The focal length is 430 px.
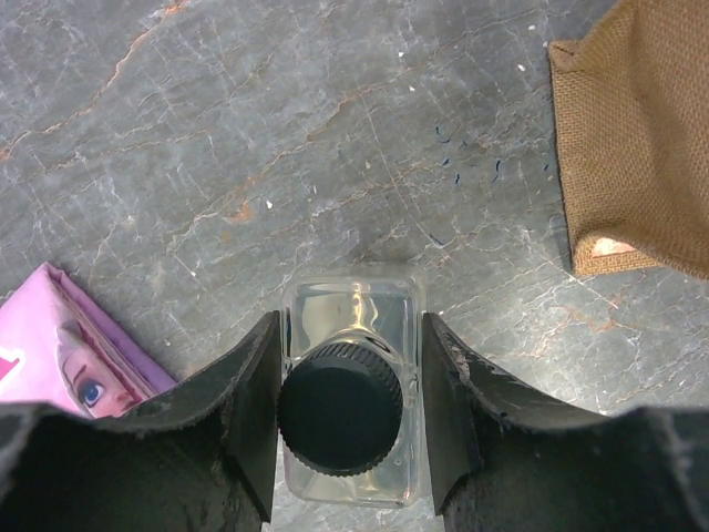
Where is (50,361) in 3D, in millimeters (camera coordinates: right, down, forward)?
(-196, 61, 269)

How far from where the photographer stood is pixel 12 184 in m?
0.306

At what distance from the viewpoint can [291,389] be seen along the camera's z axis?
0.384 feet

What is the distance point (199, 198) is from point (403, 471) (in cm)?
23.1

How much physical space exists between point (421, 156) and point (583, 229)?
113 mm

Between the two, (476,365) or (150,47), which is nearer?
(476,365)

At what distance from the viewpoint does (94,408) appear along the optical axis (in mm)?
256

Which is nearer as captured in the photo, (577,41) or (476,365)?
(476,365)

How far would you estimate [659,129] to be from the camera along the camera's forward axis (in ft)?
0.665

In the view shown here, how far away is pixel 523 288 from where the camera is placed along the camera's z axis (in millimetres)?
288

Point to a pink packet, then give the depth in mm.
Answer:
(79, 359), 264 mm

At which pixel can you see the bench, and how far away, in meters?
(221, 133), 0.296 meters

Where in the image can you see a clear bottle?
(352, 333)

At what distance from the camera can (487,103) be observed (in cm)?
28.4

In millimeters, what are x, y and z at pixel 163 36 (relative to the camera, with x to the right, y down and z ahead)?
(-136, -158, 295)

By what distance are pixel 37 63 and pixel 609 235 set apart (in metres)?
0.394

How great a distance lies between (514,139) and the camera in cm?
28.4

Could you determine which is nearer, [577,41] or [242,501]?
[242,501]

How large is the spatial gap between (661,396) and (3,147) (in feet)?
1.600

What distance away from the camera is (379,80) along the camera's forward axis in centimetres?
28.7
